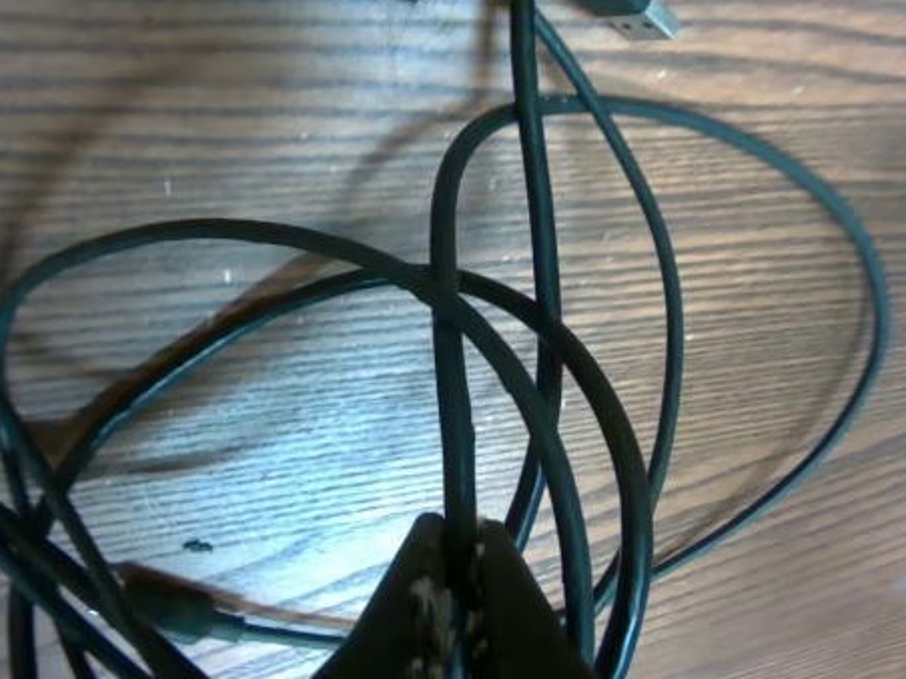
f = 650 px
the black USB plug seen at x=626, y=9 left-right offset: Right by 0.034 m
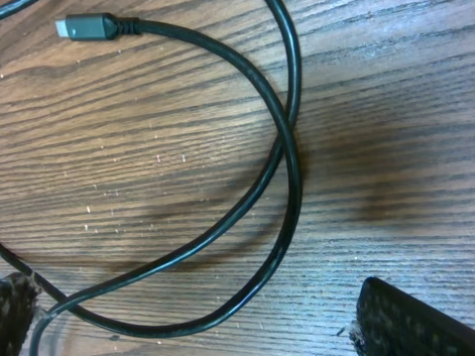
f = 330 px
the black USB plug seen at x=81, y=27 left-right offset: Left by 0.053 m
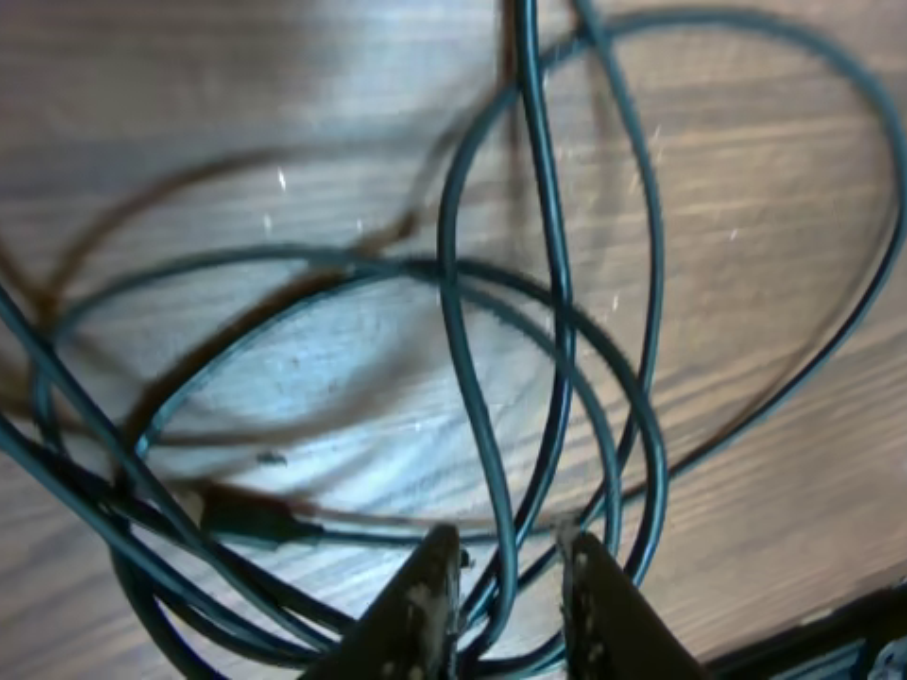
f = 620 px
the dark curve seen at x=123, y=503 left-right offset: Left by 0.100 m
